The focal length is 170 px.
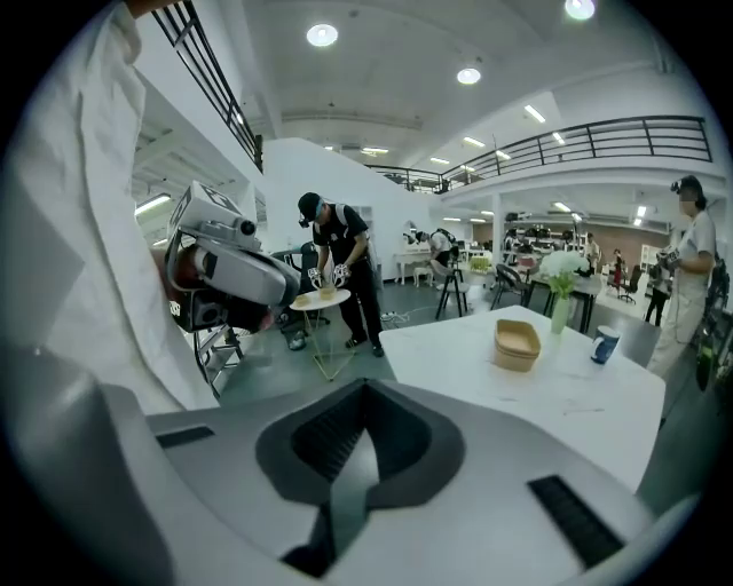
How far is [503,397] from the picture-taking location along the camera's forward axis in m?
0.28

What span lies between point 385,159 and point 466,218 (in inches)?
116.25

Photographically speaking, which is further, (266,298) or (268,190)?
(268,190)

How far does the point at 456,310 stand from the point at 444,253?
113.9 centimetres

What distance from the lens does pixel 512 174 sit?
2.88 metres

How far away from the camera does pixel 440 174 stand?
448.6cm

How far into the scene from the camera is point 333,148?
381.9 centimetres

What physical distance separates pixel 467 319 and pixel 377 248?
332.8cm

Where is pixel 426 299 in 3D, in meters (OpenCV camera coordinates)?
(1.043, 0.088, 2.995)

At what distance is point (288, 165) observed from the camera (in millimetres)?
2917

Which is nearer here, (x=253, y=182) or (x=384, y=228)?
(x=253, y=182)

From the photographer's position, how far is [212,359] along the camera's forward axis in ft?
4.50

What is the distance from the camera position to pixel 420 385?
35.5cm

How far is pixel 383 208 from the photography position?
3716 millimetres

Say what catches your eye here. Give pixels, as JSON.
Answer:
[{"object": "person", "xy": [339, 276]}]

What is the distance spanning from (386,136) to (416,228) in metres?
2.63

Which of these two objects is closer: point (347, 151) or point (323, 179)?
point (323, 179)

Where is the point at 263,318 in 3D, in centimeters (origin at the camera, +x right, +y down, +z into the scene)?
(-11.0, 2.6, 16.5)
